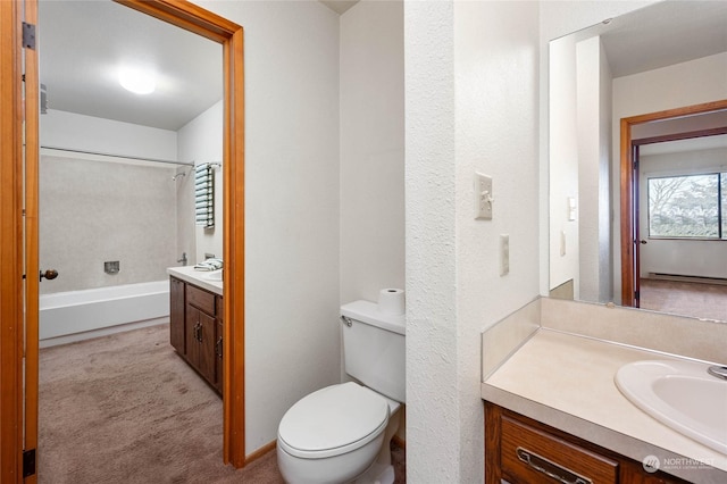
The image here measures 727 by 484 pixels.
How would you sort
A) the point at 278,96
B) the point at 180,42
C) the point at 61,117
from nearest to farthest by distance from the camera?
1. the point at 278,96
2. the point at 180,42
3. the point at 61,117

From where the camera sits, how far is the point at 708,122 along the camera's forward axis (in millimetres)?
971

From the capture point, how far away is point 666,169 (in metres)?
1.07

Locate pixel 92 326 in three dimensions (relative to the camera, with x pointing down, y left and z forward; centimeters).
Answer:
(87, 279, 323)

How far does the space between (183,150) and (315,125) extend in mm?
3082

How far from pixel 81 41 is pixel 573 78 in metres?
3.00

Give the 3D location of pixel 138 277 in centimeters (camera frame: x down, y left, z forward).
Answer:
(45, 284, 396)

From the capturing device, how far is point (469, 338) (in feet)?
2.43

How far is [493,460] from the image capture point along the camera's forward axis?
817 millimetres

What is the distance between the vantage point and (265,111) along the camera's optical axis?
1.56 metres

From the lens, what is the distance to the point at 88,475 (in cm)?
149

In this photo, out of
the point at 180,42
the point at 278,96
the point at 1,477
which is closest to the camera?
the point at 1,477

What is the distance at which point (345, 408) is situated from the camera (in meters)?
1.33

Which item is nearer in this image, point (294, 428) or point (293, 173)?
point (294, 428)

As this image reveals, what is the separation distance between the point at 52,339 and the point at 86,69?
98.5 inches

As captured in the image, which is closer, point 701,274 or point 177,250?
point 701,274

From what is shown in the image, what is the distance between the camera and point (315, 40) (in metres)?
1.79

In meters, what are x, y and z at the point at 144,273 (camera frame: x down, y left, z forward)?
(0.40, 2.79, 4.00)

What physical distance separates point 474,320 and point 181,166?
175 inches

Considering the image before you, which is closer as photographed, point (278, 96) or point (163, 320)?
point (278, 96)

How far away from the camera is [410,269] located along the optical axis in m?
0.77

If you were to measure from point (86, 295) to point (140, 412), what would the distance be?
234cm

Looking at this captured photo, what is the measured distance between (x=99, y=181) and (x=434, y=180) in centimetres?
451
